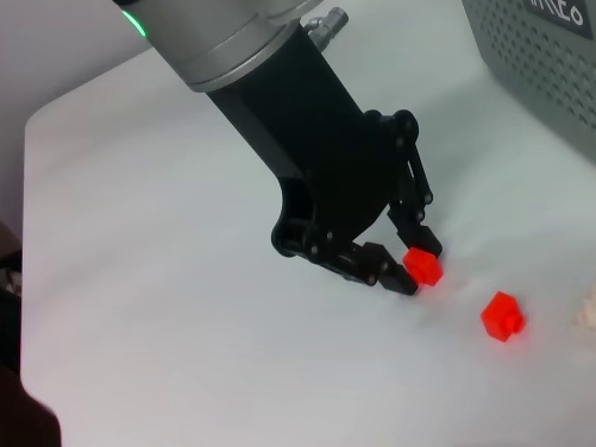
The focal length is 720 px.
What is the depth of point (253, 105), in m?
0.269
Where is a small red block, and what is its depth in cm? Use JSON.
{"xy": [424, 269], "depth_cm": 36.4}
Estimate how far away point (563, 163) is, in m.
0.401
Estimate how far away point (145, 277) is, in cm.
46.3
